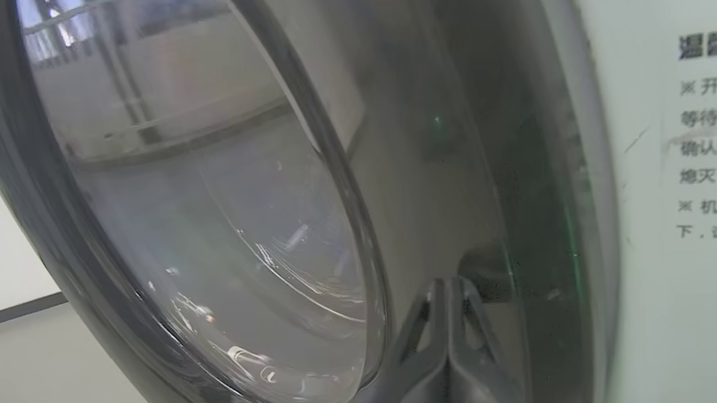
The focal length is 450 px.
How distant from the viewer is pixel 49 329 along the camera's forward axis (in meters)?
1.293

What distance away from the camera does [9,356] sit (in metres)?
1.201

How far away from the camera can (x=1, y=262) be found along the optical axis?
4.469ft

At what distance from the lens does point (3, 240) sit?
1.345m
